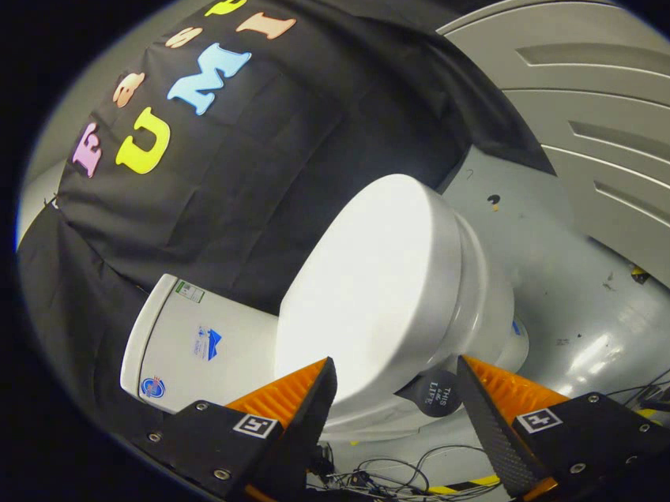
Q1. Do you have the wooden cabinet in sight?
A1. no

Q2. So how far away from us is the point at (184, 198) in this picture, in centimeters?
A2. Somewhere near 102.6 cm.

Q3. Give a pixel on the white tank, and its distance along the optical axis in centimeters.
A3. (201, 346), 42.1 cm

